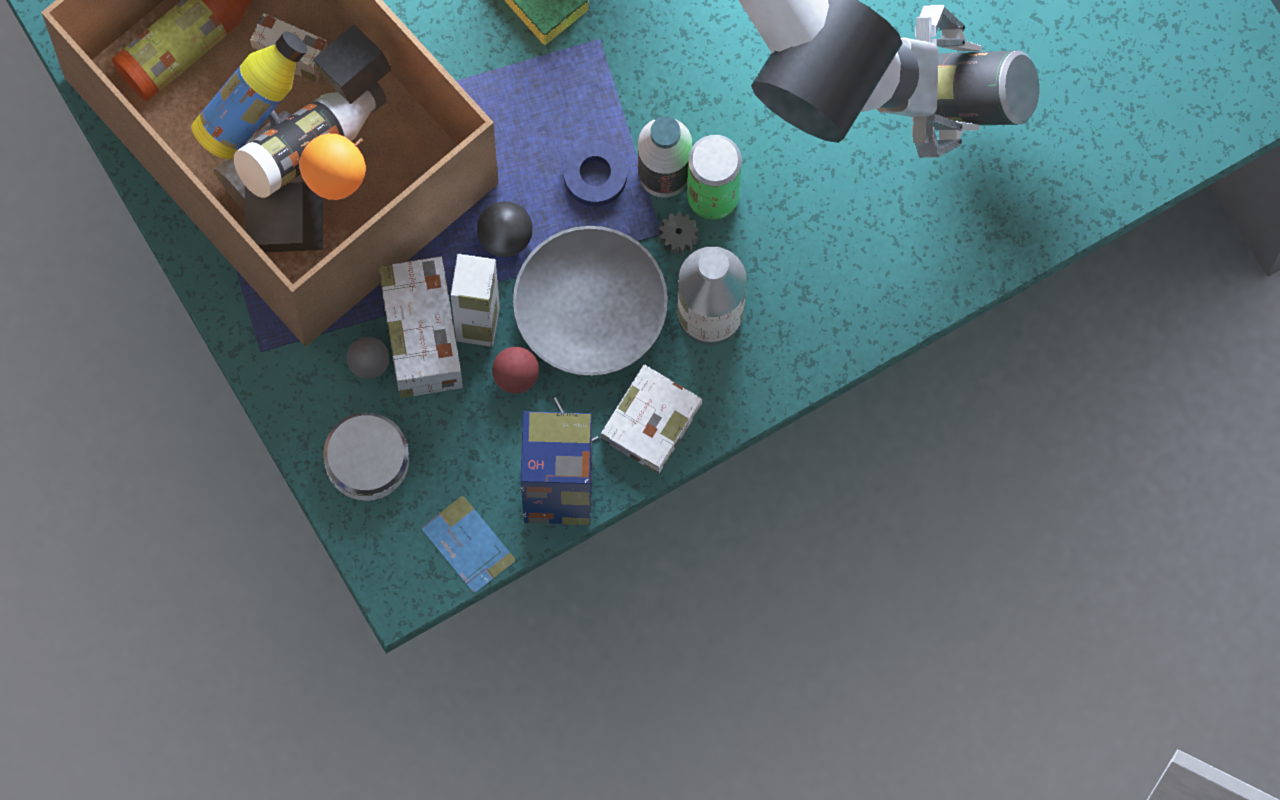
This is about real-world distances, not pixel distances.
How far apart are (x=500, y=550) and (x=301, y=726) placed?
0.699 m

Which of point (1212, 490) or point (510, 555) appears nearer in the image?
point (510, 555)

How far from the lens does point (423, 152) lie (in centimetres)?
539.8

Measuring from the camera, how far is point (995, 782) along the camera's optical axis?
232.85 inches

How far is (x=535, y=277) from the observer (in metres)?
5.355

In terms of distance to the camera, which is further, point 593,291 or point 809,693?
point 809,693

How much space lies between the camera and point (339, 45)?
525.7cm

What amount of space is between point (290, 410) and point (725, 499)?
2.613ft

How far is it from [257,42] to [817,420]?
0.956 meters

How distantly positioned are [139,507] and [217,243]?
71.0 cm

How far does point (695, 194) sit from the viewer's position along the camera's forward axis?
5.321m

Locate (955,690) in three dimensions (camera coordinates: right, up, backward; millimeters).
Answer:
(355, -327, -5938)

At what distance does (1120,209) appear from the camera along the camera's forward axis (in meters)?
5.392

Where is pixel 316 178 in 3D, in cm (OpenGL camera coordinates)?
(-31.8, 21.8, -519.1)

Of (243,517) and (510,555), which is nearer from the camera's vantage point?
(510,555)

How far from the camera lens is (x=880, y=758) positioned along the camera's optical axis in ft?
19.423

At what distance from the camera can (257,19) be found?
543.1cm

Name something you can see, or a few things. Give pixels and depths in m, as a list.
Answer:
- box (420,327): 5.283 m
- bottle (294,133): 5.231 m
